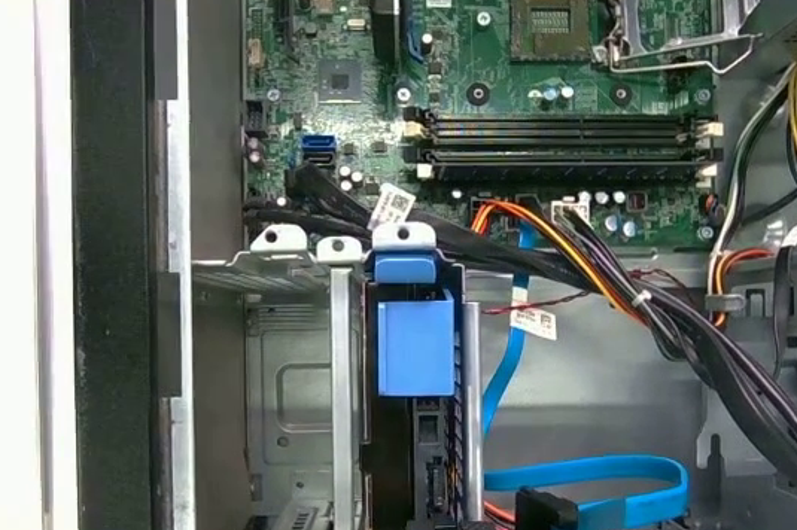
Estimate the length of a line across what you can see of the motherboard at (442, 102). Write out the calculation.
Physical span ≈ 24.2 cm
Edges: (246, 102), (712, 102)
Span in the image = 712 - 246 = 466 px
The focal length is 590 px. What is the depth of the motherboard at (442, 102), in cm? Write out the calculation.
Distance from the camera = focal length · physical span / span in the image = 590 · 24.2 / 466 = 30.6 cm
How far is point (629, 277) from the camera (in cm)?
25.1
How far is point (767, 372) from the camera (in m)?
0.232
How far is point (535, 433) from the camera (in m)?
0.324
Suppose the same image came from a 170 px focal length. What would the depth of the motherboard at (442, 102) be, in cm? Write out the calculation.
Distance from the camera = focal length · physical span / span in the image = 170 · 24.2 / 466 = 8.8 cm
